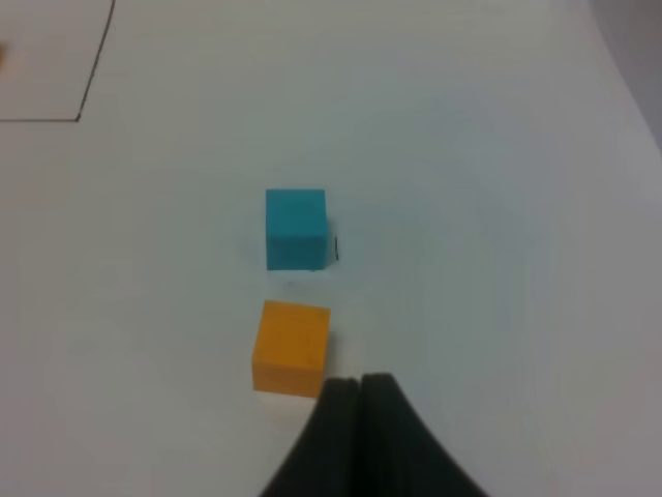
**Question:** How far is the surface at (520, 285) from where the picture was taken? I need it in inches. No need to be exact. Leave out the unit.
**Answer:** 17

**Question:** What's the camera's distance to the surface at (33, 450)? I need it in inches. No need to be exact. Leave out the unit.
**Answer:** 14

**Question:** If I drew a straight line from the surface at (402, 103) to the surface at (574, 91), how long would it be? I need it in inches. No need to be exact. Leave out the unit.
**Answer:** 6

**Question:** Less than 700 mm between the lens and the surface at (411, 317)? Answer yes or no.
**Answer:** yes

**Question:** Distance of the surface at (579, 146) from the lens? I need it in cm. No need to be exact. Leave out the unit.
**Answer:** 53

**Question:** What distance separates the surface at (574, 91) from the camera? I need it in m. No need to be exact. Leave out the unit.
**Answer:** 0.57

